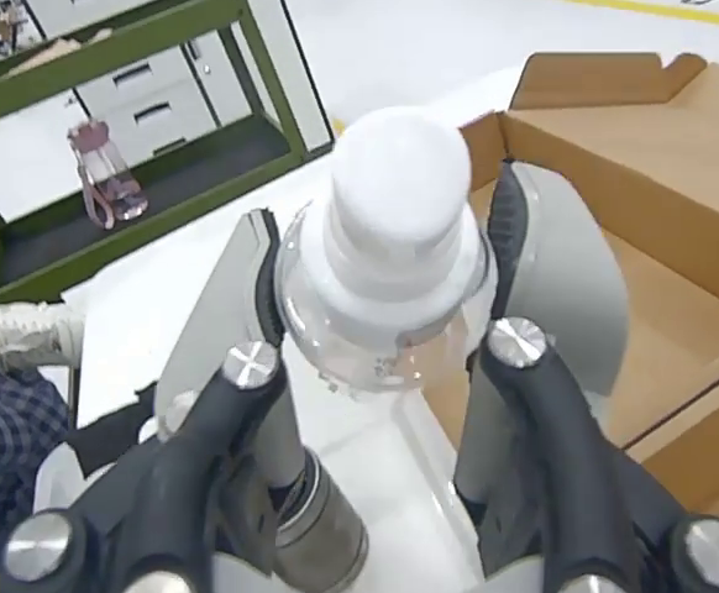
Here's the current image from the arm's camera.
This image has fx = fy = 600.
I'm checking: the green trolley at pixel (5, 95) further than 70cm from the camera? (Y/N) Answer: Y
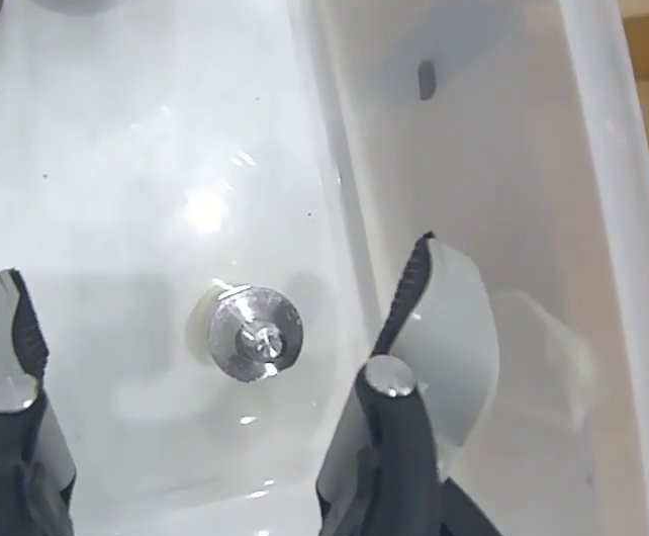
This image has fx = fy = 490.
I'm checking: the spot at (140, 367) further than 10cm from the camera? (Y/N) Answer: Y
